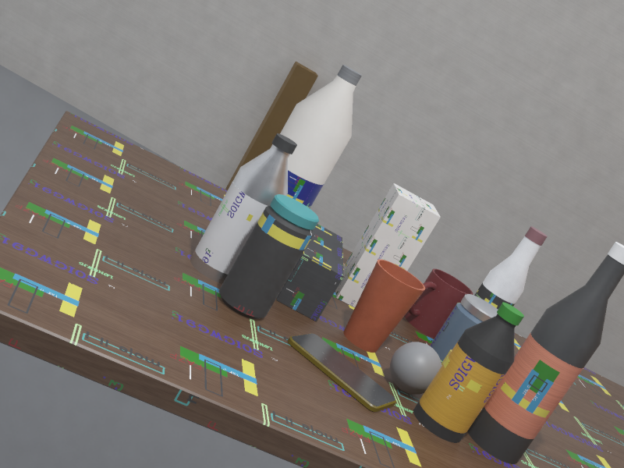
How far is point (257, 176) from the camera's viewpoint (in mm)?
1130

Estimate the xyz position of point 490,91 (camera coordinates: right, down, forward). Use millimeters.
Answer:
(876, -700, 4433)

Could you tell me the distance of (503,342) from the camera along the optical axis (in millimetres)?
1064

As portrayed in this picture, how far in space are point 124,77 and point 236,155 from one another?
2.254 ft

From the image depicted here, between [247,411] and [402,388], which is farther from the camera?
[402,388]

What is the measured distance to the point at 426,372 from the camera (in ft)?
3.700

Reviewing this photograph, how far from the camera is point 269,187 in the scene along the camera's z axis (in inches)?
44.49

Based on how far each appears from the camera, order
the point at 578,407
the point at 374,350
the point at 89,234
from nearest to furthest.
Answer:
the point at 89,234 → the point at 374,350 → the point at 578,407

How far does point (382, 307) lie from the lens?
3.934 ft

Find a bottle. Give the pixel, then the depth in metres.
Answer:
(469, 376), 1.066 metres

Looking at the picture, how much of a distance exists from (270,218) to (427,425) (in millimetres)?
314

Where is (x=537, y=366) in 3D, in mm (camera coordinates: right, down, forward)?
(274, 162, 1097)

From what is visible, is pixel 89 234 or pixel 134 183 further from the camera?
pixel 134 183

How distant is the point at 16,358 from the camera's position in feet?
7.321

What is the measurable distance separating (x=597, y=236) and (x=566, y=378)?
3648 millimetres

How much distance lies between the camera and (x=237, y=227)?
3.747 ft

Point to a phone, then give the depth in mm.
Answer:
(342, 372), 1087 mm

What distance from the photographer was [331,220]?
4.645 meters

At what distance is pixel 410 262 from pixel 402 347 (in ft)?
0.741
